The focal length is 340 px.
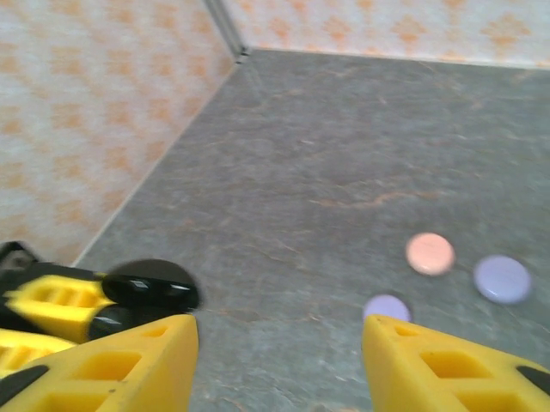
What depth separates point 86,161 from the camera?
665 millimetres

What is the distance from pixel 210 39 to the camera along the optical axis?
0.798 metres

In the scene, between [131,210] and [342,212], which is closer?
[342,212]

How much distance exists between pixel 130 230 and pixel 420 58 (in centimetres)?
60.6

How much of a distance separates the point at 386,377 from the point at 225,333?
401 mm

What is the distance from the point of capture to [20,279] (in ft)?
0.559

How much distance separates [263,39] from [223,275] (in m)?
0.576

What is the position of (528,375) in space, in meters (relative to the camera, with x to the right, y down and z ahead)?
(0.045, 0.031, 0.060)

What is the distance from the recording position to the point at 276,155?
22.80 inches

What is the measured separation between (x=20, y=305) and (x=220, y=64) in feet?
2.584

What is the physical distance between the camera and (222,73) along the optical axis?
85.2 centimetres

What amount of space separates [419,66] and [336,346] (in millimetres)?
470

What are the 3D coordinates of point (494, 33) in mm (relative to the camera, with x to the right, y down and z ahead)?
(322, -254, 495)

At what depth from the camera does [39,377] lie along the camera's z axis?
6.0 cm

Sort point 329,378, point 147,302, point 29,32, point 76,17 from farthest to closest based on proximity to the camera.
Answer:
point 76,17 > point 29,32 > point 329,378 > point 147,302

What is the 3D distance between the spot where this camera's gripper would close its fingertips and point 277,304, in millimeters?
356

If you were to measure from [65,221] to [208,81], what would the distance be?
1.484 feet

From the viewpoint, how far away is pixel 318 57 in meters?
0.686

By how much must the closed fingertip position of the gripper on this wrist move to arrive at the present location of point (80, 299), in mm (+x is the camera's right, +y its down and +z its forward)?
(-99, 12, 72)

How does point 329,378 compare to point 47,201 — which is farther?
point 47,201

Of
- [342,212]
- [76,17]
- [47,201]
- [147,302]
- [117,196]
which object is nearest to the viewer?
[147,302]

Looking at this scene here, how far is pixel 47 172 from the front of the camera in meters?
0.616

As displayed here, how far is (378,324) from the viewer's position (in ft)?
0.267

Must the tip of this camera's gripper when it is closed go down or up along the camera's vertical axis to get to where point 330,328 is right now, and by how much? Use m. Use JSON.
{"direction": "down", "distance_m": 0.113}

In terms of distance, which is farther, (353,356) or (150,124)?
(150,124)

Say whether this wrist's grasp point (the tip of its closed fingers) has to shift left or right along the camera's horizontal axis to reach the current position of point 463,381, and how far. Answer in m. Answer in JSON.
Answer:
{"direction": "right", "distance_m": 0.032}

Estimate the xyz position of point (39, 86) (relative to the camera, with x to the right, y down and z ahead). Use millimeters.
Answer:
(-407, -200, 567)
